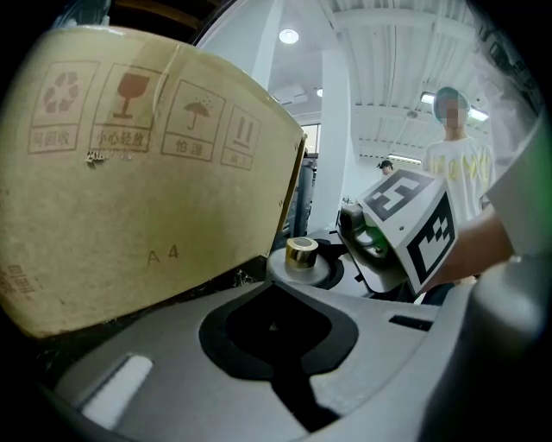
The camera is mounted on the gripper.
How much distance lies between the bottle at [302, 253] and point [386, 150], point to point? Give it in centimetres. 533.0 centimetres
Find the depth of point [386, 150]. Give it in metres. 3.235 metres
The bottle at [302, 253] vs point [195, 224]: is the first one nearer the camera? Yes
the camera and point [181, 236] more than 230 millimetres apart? No
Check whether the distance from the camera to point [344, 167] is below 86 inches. Yes
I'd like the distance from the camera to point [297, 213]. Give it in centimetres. 137.3 centimetres
